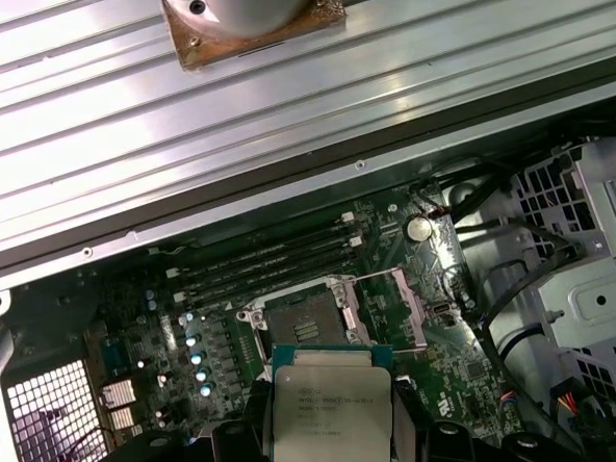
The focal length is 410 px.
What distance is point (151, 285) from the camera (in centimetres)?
34.3

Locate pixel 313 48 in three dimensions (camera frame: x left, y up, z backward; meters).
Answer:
(-0.005, 0.169, -0.382)

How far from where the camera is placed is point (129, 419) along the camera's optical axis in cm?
30.8

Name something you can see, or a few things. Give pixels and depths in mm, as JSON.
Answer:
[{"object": "cpu", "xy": [332, 405], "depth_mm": 148}]

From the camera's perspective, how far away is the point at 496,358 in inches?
12.86

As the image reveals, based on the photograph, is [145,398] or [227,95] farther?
[227,95]

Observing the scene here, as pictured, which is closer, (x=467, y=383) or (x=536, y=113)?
(x=536, y=113)

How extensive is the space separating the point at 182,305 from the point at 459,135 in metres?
0.250

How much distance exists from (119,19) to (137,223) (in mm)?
286

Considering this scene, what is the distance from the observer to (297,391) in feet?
0.490

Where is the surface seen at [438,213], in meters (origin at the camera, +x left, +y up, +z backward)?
(-0.108, 0.014, -0.341)

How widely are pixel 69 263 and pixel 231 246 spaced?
0.514 feet

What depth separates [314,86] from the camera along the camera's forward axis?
378 mm

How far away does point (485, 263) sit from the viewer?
0.354 metres

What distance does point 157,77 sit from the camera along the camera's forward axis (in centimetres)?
38.1

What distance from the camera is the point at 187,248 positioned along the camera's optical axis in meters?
0.341

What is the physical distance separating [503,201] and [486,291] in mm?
81

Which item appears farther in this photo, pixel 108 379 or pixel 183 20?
pixel 183 20
